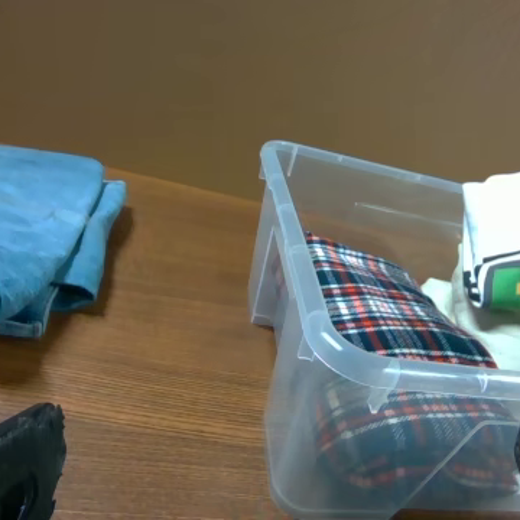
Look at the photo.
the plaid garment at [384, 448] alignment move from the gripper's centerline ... 44 millimeters right and 109 millimeters down
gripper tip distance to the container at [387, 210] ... 366 millimeters
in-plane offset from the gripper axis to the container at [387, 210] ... 86 millimeters right and 79 millimeters down
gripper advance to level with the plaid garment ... 93 millimeters
